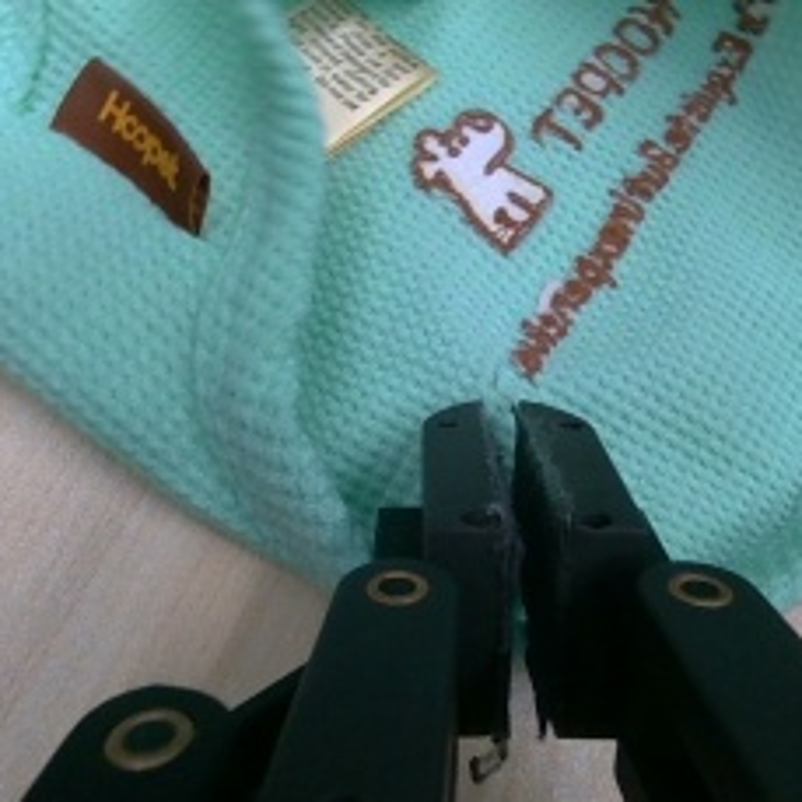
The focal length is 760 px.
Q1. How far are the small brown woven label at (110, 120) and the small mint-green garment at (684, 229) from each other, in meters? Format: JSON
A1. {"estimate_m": 0.086}

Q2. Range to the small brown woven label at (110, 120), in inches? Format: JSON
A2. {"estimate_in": 4.0}

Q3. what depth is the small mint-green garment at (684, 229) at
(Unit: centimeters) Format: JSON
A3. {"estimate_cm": 12.1}

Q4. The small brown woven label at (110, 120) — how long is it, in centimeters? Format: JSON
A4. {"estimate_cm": 2.4}

